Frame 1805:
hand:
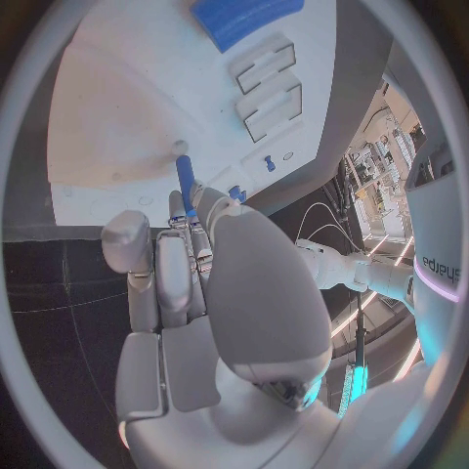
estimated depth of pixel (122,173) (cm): 12
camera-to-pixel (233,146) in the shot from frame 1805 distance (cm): 16
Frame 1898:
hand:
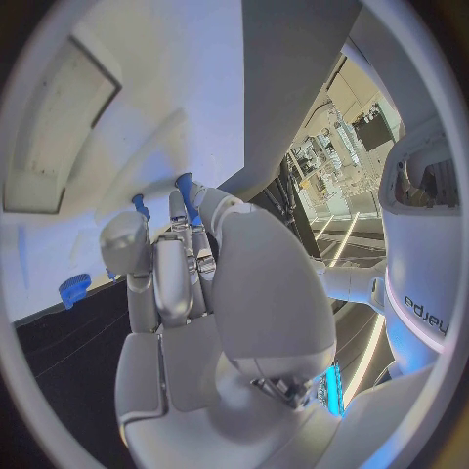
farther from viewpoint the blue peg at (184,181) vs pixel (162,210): pixel (162,210)
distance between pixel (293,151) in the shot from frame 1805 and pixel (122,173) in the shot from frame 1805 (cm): 28
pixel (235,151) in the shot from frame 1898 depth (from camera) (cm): 17
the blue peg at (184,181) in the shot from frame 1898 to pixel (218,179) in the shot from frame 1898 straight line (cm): 9
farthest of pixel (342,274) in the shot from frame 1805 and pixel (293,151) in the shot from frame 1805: pixel (342,274) in the shot from frame 1805
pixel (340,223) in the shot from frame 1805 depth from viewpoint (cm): 57
